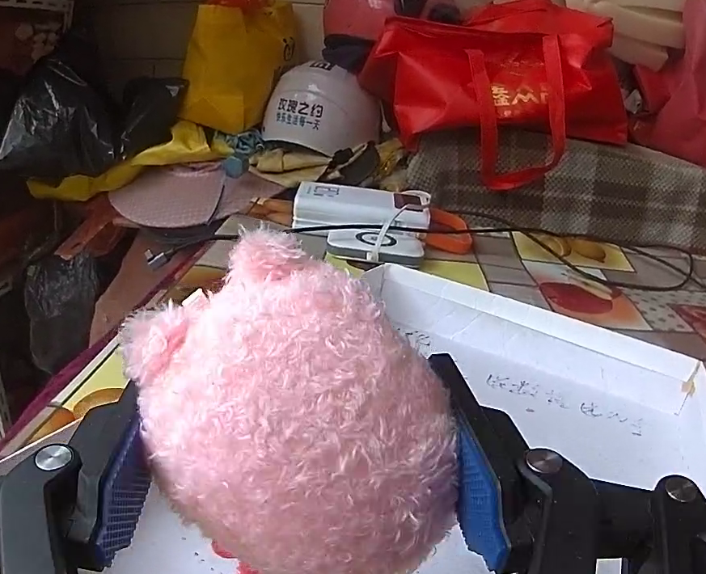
* **the spot at pixel (311, 343) z distance from camera:** 9.4 centimetres
* **the spot at pixel (322, 393) distance from viewpoint:** 8.9 centimetres
* **Euclidean the spot at pixel (598, 247)–the spot at pixel (322, 393):** 60.1 centimetres
* **the spot at pixel (422, 343) distance from lens:** 34.4 centimetres
* **distance from the spot at pixel (137, 220) to the spot at pixel (289, 224):** 37.2 centimetres
